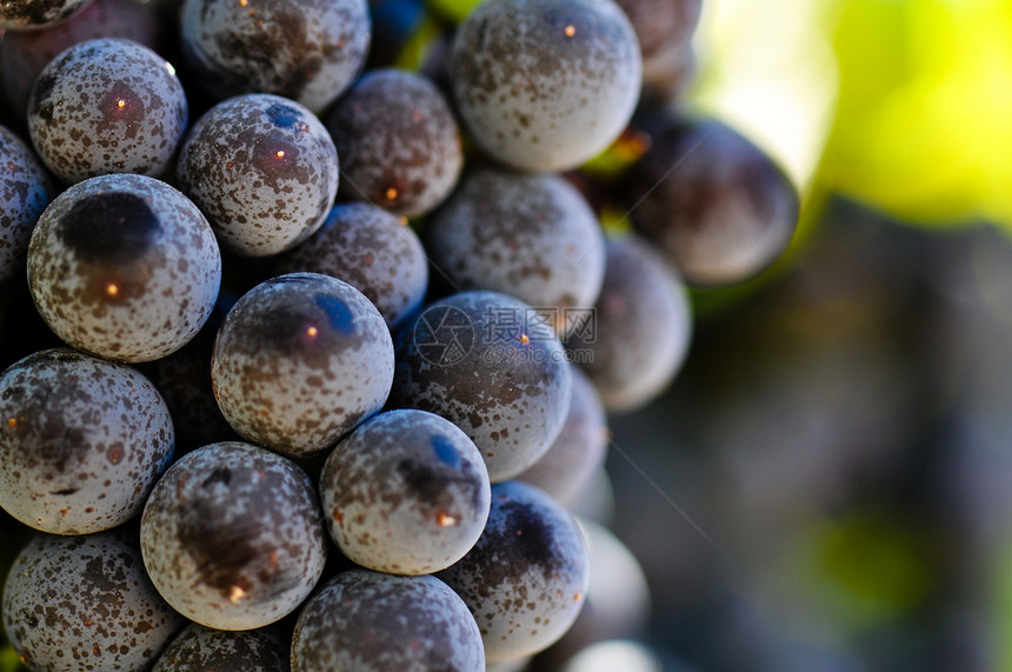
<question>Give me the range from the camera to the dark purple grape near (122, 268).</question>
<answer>66mm</answer>
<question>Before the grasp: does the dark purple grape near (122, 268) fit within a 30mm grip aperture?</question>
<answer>Yes</answer>
